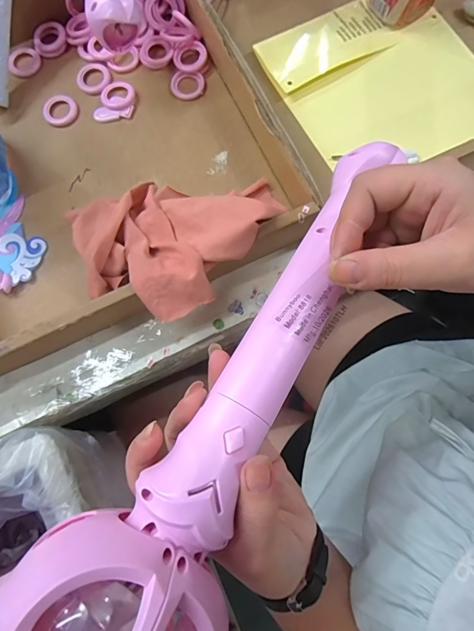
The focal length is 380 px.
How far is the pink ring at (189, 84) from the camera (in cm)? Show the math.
Edge pixels: (169, 86), (205, 86)
True span ~ 4.0 cm
Span in pixels = 205 - 169 = 36 px
Depth = focal length * true span / span in pixels = 380 * 4.0 / 36 = 42.2 cm
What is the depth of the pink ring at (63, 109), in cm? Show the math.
Edge pixels: (42, 111), (79, 111)
True span ~ 4.1 cm
Span in pixels = 79 - 42 = 37 px
Depth = focal length * true span / span in pixels = 380 * 4.1 / 37 = 42.1 cm
